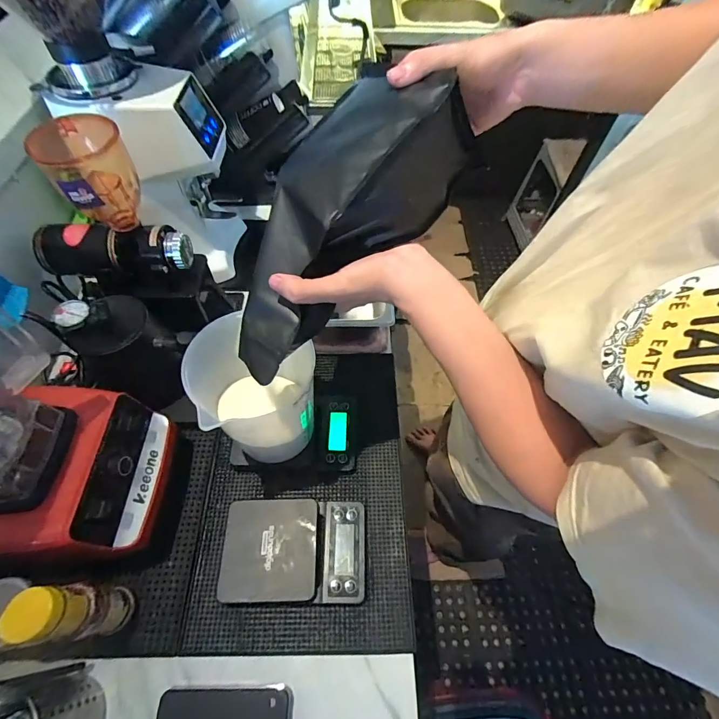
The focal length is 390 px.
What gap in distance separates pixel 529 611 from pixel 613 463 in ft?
3.92

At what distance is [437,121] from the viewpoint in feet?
1.02

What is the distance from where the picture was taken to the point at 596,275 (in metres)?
0.30

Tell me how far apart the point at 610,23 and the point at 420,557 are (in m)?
1.28

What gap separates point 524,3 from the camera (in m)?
1.44

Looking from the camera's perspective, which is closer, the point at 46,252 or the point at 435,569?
the point at 46,252

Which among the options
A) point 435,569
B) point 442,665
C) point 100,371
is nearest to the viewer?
point 100,371

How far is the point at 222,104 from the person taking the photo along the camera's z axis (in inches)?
29.74

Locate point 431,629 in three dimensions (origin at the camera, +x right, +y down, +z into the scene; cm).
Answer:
(21.0, 79.3, 113.6)

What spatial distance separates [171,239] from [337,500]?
473mm

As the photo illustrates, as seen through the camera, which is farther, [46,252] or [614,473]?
[46,252]

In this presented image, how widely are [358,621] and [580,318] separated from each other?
47.1cm

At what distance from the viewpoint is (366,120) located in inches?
13.25

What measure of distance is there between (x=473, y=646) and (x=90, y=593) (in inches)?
43.24

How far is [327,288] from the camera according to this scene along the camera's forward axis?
0.35m

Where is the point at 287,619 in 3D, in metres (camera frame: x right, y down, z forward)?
(-0.095, 0.345, 0.514)

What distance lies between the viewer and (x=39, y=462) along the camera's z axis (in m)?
0.42

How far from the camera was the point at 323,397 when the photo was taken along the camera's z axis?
669 mm

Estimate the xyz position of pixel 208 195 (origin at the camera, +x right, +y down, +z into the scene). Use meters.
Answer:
(-0.295, -0.321, 0.756)

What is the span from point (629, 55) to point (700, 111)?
15.6 cm

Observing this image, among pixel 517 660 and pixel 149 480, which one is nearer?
pixel 149 480

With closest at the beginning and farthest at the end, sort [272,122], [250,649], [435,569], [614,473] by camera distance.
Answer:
[614,473] → [250,649] → [272,122] → [435,569]

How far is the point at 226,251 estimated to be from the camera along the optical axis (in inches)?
31.91
